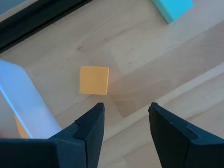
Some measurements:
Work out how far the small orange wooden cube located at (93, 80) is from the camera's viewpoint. ~16.1 cm
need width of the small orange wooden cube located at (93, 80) ~3.1 cm
